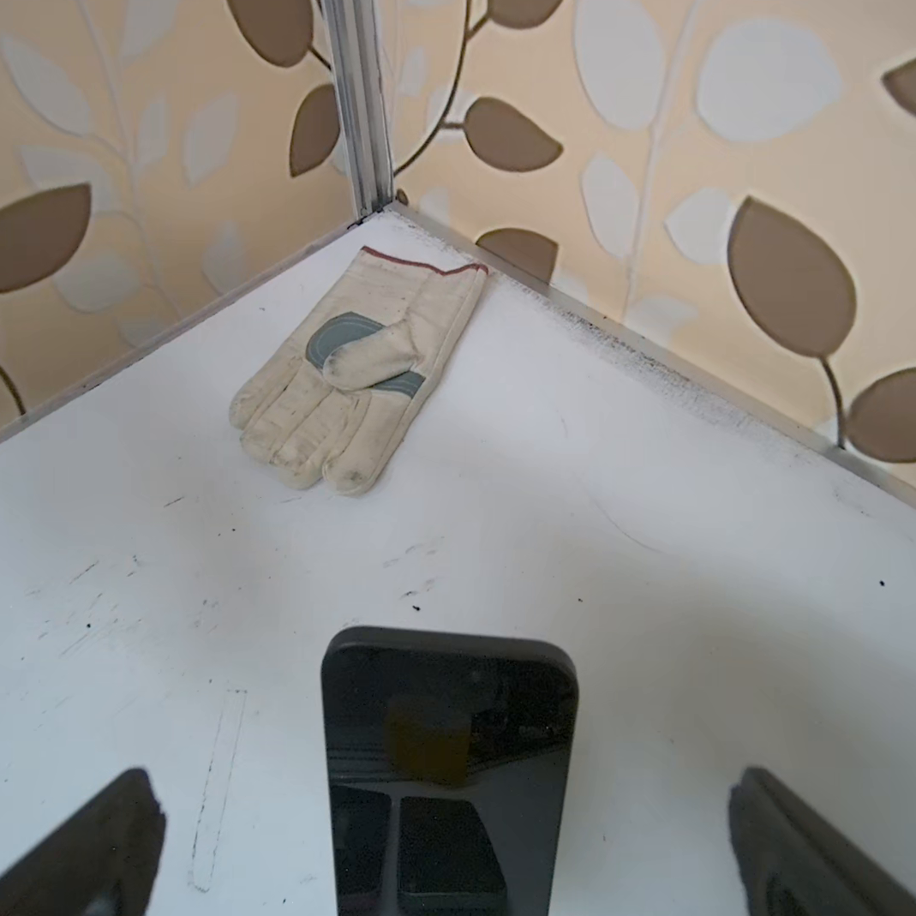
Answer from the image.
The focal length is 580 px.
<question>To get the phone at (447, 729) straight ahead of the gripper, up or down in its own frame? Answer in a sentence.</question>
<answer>You'd move down.</answer>
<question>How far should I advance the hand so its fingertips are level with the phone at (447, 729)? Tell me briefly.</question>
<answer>Still 60 mm.</answer>
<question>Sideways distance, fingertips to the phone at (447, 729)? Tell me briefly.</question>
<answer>3 mm right, approximately.</answer>
